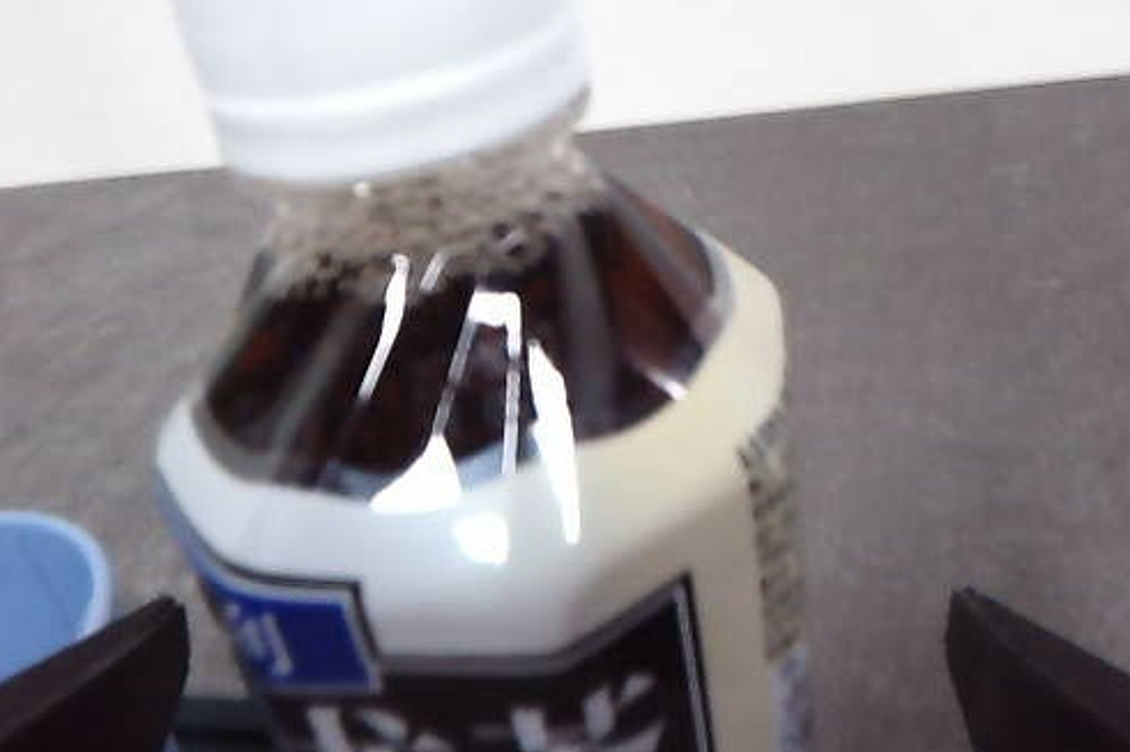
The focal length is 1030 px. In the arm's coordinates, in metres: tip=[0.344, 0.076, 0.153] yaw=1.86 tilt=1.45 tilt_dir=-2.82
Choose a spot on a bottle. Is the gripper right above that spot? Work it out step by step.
Bottle: pixel (505, 523)
Spot straight below the gripper: (574, 627)
Offset right in the picture: about 0.002 m
Offset up in the picture: about -0.027 m (as if seen from straight overhead; perspective puts the point's pixel above the landing spot)
Picture right, in the arm's axes = (cos(yaw), sin(yaw)) = (cos(1.86), sin(1.86)) = (-0.285, 0.958)
Picture up, in the arm's axes = (-sin(yaw), cos(yaw)) = (-0.958, -0.285)
Move = offset right * picture right + offset up * picture up = 0.002 * (-0.285, 0.958) + (-0.027) * (-0.958, -0.285) = (0.025, 0.010) m
Goal = tip + move = (0.344, 0.076) + (0.025, 0.010) = (0.369, 0.086) m
Length of the move = sqrt(0.025^2 + 0.010^2) = 0.027 m
Lined up (within 0.02 m)? 0.027 >= 0.02, so no
